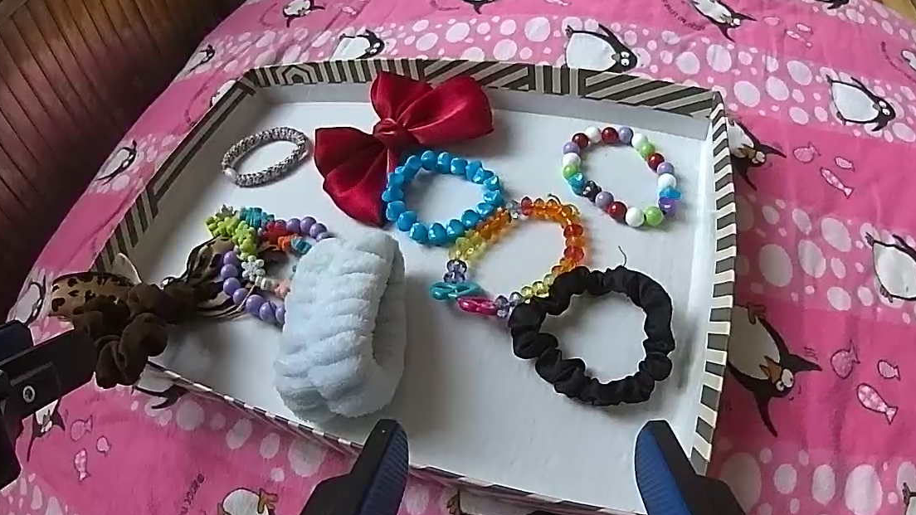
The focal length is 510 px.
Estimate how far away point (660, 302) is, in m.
0.199
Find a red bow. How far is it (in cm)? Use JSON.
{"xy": [418, 117], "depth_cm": 28.3}
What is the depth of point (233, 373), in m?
0.222
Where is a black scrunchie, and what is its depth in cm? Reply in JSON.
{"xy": [571, 379], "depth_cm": 19.9}
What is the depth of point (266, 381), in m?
0.219
